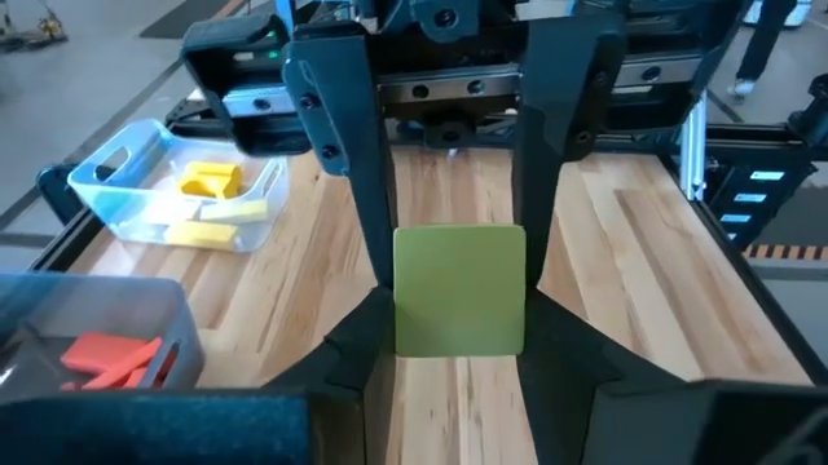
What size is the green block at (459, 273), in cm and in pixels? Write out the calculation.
Actual span: about 3.0 cm
Edges: (459, 226), (459, 355)
Span in pixels = 355 - 226 = 129 px
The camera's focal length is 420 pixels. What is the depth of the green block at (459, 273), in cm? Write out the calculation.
Depth = focal length * actual span / span in pixels = 420 * 3.0 / 129 = 9.8 cm
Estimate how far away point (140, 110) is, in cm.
248.2
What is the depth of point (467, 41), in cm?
12.8
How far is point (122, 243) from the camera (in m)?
0.462
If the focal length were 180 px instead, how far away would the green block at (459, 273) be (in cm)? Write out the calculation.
Depth = focal length * actual span / span in pixels = 180 * 3.0 / 129 = 4.2 cm
